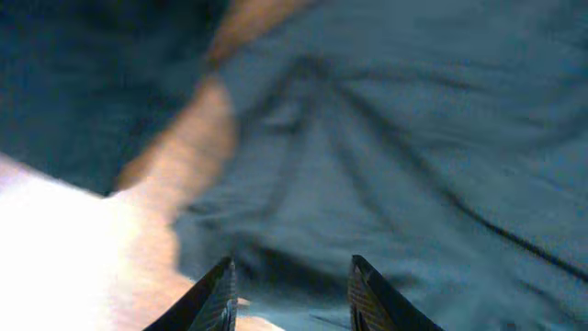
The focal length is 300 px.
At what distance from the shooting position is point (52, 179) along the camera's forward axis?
8.26 inches

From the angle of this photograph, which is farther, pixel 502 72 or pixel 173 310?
pixel 502 72

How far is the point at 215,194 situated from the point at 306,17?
0.141 metres

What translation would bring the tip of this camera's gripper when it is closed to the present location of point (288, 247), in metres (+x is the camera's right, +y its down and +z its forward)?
(-0.004, 0.029, 0.134)

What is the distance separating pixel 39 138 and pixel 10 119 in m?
0.018

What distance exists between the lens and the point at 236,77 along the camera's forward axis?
8.25 inches

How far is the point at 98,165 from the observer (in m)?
0.207

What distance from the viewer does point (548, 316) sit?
0.242m

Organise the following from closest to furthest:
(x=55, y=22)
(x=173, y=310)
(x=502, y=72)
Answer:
(x=173, y=310), (x=55, y=22), (x=502, y=72)

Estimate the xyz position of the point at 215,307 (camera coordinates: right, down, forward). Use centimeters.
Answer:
(-1.9, 3.4, 7.1)

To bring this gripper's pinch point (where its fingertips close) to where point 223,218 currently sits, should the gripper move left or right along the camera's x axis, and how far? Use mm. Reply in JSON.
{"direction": "left", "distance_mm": 53}

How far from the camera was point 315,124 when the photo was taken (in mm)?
216

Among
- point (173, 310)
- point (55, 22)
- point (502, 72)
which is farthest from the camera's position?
point (502, 72)

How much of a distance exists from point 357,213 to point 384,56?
0.117m

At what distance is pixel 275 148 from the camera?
0.217 m

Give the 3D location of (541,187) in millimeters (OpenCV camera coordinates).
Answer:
(191, 16, 229)

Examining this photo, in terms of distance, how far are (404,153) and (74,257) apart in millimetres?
259

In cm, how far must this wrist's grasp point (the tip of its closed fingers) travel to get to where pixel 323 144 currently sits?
13.5

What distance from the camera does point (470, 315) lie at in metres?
0.236

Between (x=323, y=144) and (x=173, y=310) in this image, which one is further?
(x=323, y=144)

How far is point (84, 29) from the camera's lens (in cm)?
18.6

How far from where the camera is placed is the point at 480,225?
0.232m

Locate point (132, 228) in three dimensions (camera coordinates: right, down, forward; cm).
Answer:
(-12.1, 4.6, 22.0)

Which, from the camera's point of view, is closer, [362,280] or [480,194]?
[362,280]

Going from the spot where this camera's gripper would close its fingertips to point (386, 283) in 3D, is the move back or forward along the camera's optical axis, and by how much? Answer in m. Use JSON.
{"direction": "back", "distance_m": 0.021}

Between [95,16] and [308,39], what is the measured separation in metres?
0.136

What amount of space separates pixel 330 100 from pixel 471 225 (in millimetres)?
148
